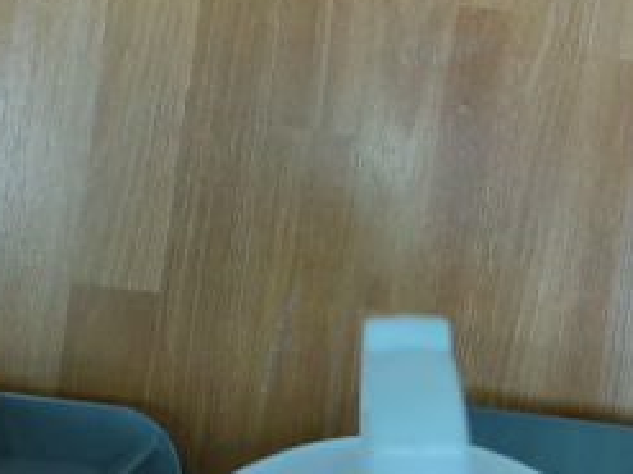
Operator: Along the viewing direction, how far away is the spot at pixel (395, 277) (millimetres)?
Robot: Roughly 256 millimetres from the viewpoint.
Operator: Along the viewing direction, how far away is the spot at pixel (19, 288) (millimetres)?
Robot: Roughly 251 millimetres from the viewpoint.
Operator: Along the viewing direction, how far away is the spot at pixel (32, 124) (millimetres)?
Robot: Roughly 250 millimetres from the viewpoint.
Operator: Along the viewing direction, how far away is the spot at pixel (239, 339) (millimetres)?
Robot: Roughly 255 millimetres from the viewpoint.
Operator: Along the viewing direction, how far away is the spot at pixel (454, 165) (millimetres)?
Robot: Roughly 256 millimetres from the viewpoint.
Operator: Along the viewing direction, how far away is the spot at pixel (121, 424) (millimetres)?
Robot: Roughly 241 millimetres from the viewpoint.
